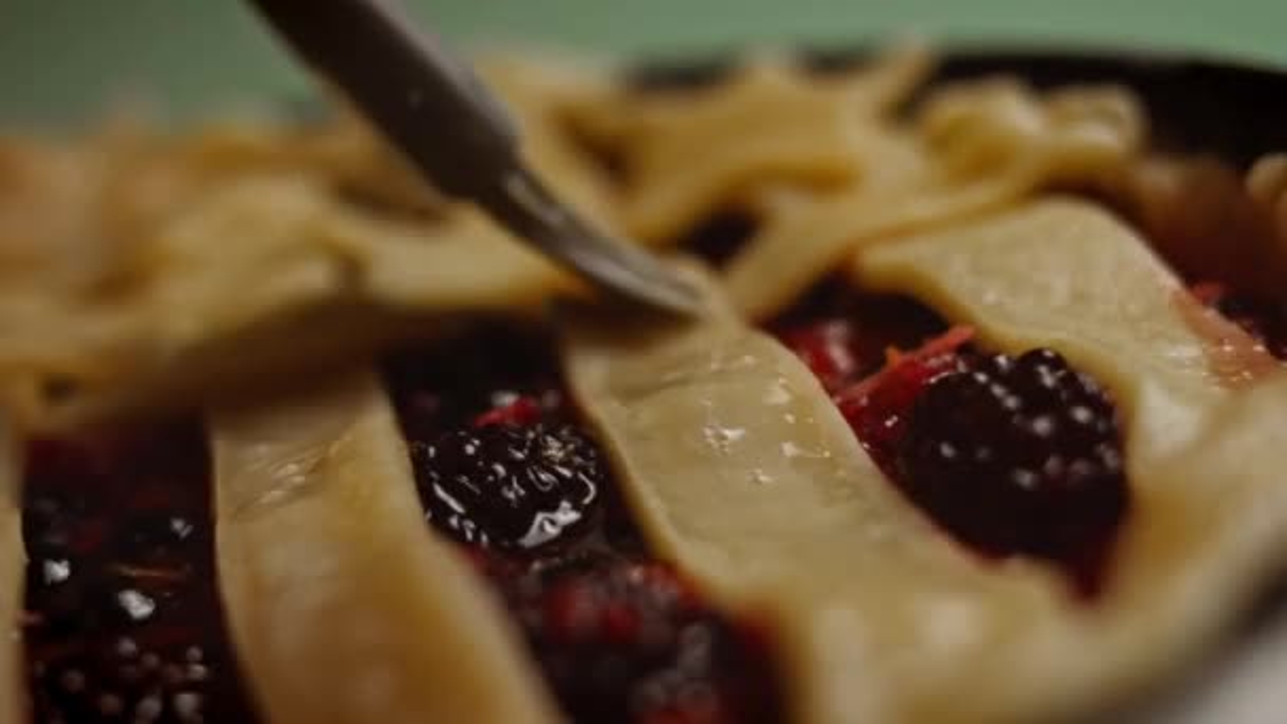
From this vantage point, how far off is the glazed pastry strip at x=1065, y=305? 0.247 m
